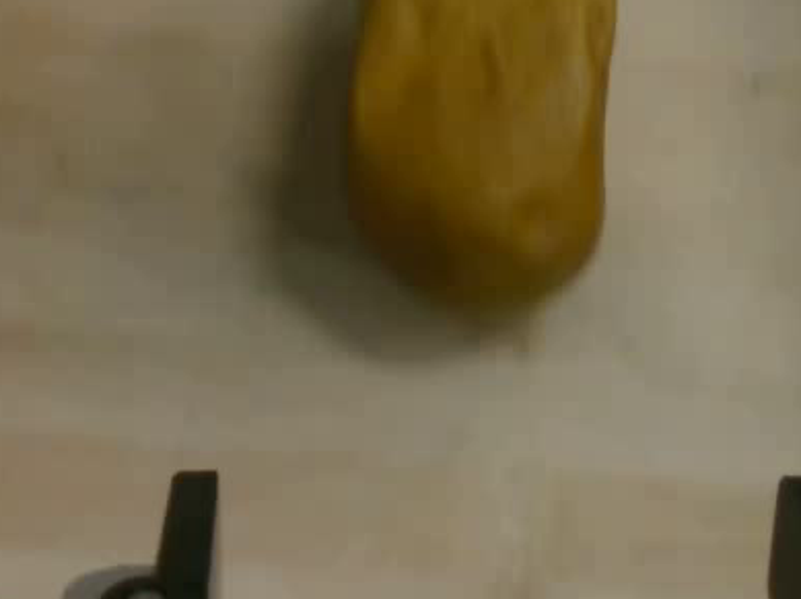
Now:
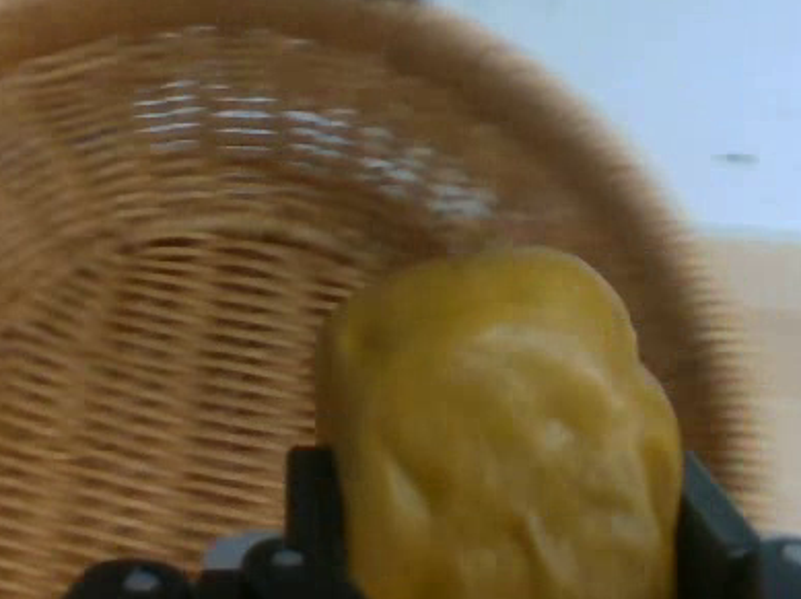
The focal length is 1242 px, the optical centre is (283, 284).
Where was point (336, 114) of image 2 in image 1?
out of view
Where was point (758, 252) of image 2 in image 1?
out of view
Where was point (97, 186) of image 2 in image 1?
out of view
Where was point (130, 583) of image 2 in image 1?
on the gripper
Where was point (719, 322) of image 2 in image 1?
out of view
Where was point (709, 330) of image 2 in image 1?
out of view
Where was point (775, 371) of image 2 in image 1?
out of view
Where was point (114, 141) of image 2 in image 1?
out of view
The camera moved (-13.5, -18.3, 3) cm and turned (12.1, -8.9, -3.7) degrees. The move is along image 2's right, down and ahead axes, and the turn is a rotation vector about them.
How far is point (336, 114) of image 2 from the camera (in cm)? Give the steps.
In image 1: out of view, so can't triangulate
Depth by eye: about 33.8 cm
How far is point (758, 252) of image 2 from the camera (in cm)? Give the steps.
In image 1: out of view, so can't triangulate
Depth by eye: about 34.3 cm
